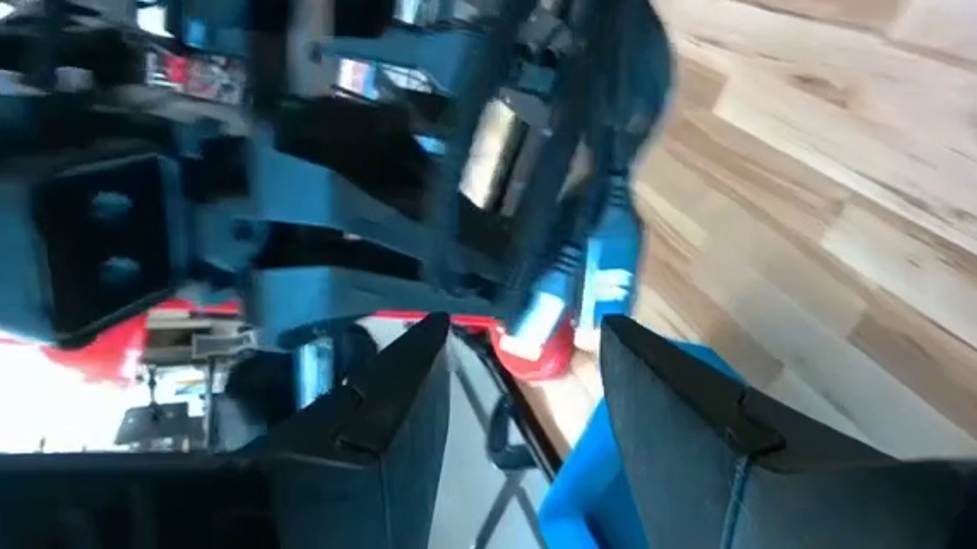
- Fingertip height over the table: 337 mm
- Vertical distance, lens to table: 399 mm
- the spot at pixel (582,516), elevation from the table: 22 mm
